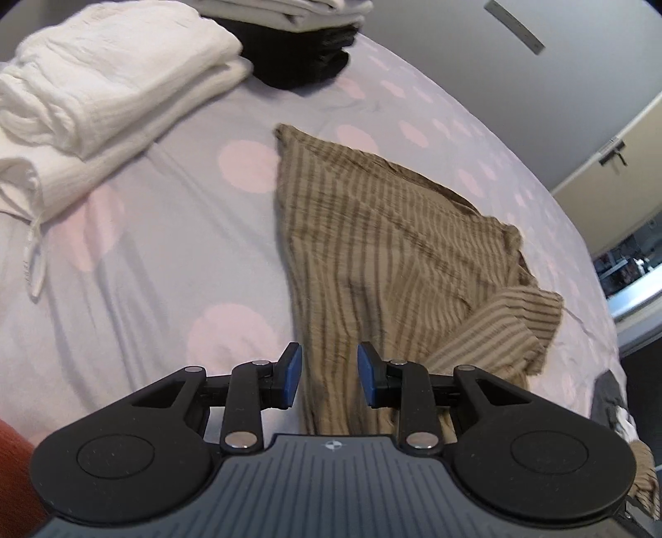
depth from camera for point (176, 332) 0.179m
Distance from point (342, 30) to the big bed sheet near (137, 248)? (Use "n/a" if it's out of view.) 0.435m
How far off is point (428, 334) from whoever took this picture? 0.257m
